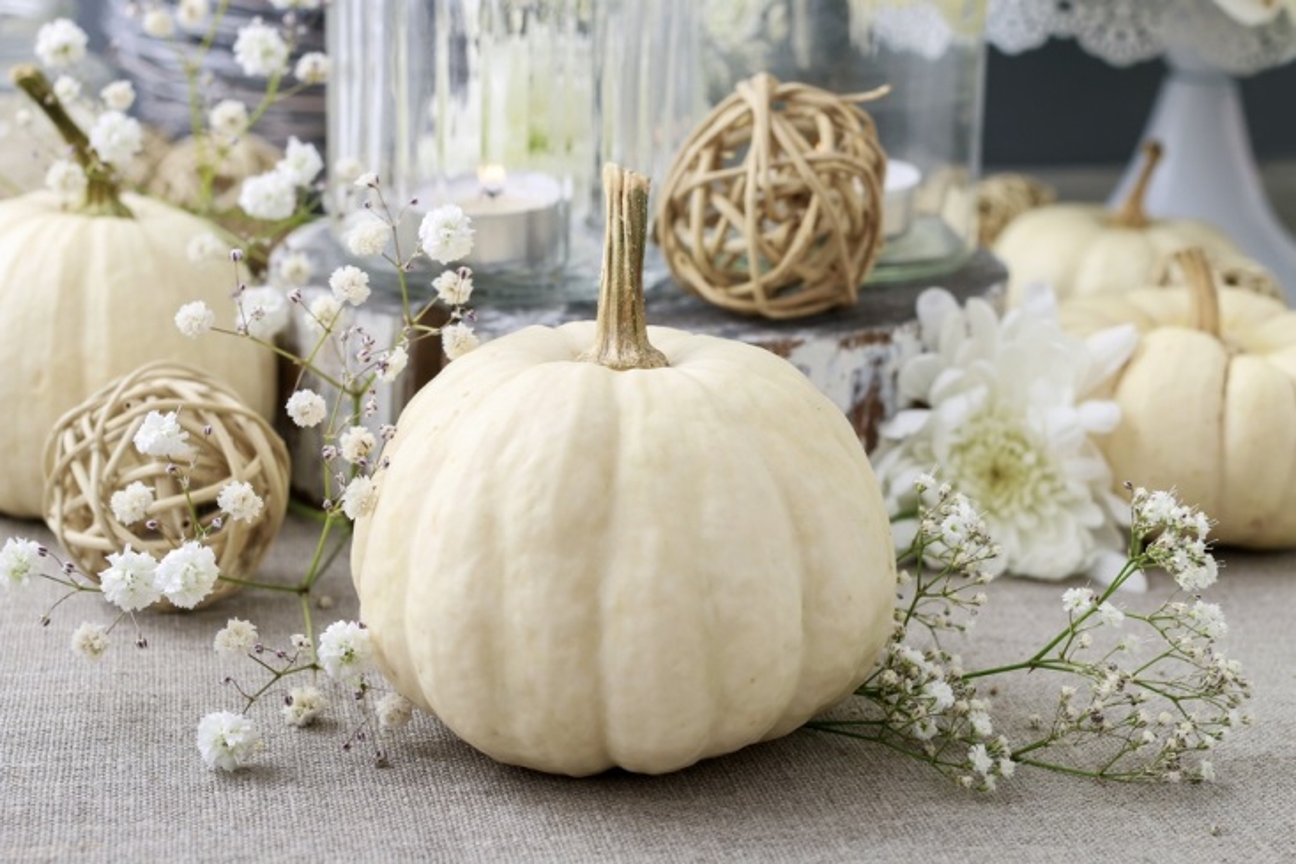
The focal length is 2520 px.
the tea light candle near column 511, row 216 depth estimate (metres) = 0.717
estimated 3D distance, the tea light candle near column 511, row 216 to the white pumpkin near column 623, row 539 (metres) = 0.191
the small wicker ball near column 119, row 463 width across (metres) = 0.062
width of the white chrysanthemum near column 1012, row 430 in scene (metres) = 0.082
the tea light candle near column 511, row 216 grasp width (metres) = 0.036
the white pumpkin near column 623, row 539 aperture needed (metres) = 0.119
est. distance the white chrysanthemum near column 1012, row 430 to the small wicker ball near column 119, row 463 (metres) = 0.249
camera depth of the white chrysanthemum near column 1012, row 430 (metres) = 0.713
